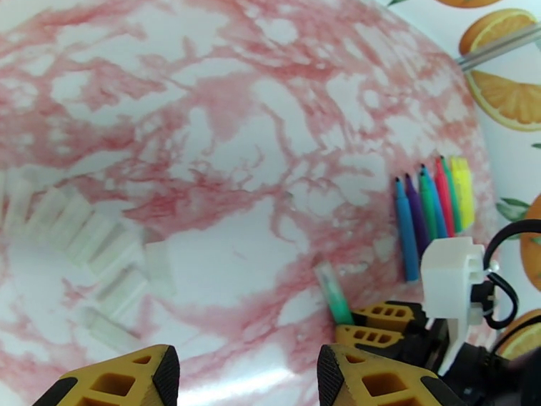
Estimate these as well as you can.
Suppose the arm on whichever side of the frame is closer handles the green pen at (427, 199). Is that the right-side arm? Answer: yes
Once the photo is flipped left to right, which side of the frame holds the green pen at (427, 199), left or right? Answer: left
